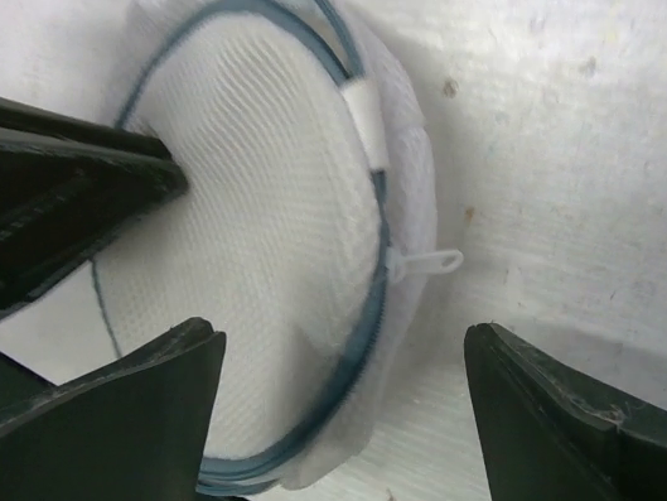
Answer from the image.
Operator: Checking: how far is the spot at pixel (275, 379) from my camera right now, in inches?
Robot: Its depth is about 6.8 inches.
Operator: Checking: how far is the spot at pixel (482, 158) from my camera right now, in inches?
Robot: Its depth is about 7.1 inches.
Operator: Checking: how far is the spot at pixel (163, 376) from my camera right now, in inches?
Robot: Its depth is about 4.3 inches.
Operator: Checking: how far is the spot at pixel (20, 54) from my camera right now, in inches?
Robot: Its depth is about 11.3 inches.
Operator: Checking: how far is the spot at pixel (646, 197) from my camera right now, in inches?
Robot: Its depth is about 6.2 inches.
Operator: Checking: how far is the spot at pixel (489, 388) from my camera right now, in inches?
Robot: Its depth is about 4.9 inches.
